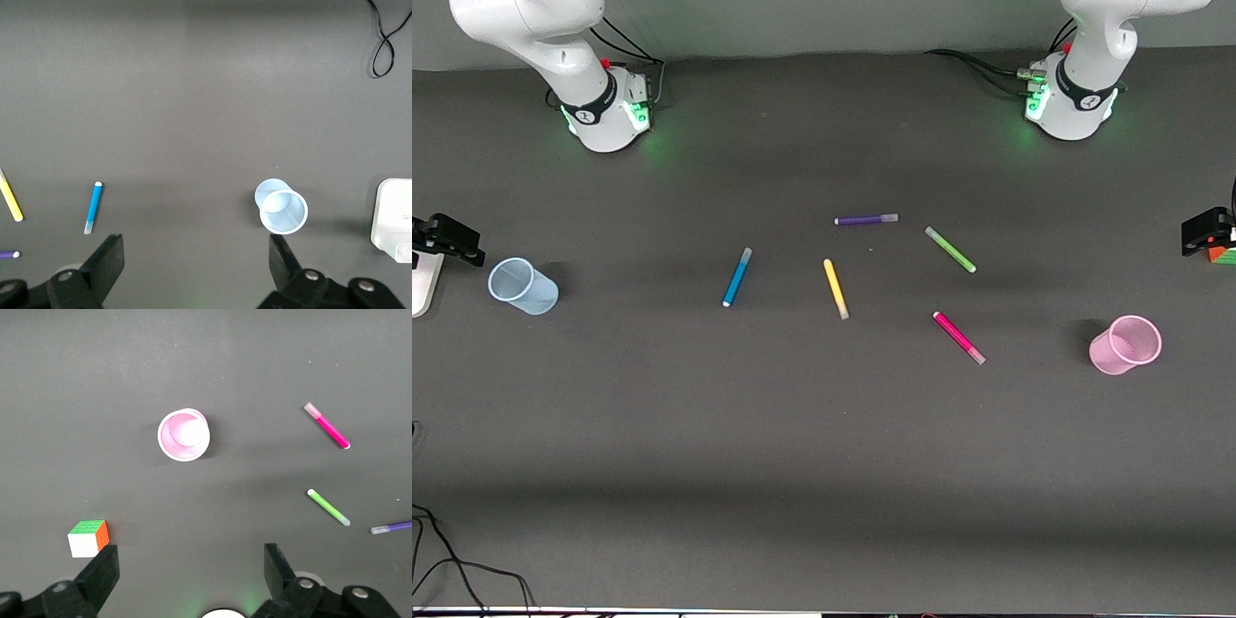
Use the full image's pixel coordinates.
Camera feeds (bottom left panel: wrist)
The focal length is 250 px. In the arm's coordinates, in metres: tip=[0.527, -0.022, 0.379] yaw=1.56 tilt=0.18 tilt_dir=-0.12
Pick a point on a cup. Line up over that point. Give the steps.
Cup: pixel (183, 435)
Spot straight below the gripper: (206, 448)
Error right in the picture ≈ -0.047 m
Error up in the picture ≈ 0.028 m
Picture right, in the arm's axes = (cos(yaw), sin(yaw)) = (cos(1.56), sin(1.56)) = (0.011, 1.000)
Picture up, in the arm's axes = (-sin(yaw), cos(yaw)) = (-1.000, 0.011)
Move = error right · picture right + error up · picture up = -0.047 · (0.011, 1.000) + 0.028 · (-1.000, 0.011) = (-0.029, -0.047) m
Goal = tip + move = (0.527, -0.022) + (-0.029, -0.047) = (0.498, -0.069) m
Length of the move = √((-0.029)² + (-0.047)²) = 0.055 m
Lined up to begin with (within 0.02 m)? 0.055 ≥ 0.02, so no
